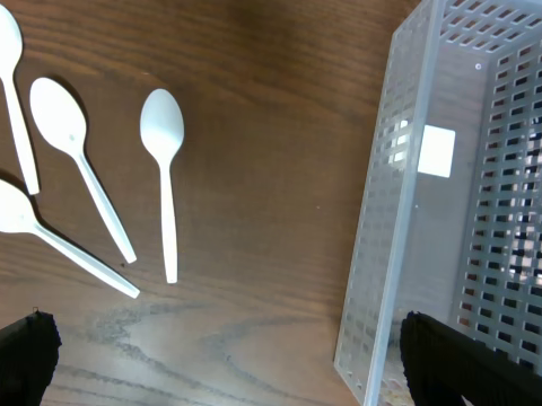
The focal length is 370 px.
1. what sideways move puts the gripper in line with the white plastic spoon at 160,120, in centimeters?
5.5 cm left
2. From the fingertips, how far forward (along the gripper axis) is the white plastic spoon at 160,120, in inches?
9.6 in
